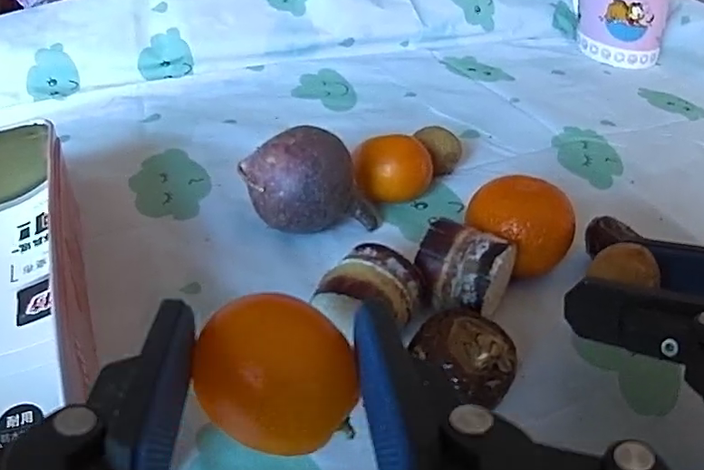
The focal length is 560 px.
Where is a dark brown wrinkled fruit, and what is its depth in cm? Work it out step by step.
Location: (295, 174)
Opposite edges: (280, 133), (324, 229)
Span in pixels = sqrt((324 - 280)^2 + (229 - 133)^2) = 106 px
True span ≈ 4.4 cm
Depth = focal length * true span / span in pixels = 560 * 4.4 / 106 = 23.2 cm
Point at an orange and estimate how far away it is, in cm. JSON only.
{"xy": [275, 376], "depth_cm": 10.7}
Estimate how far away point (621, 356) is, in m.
0.167
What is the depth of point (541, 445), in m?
0.071
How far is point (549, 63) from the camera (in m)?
0.430
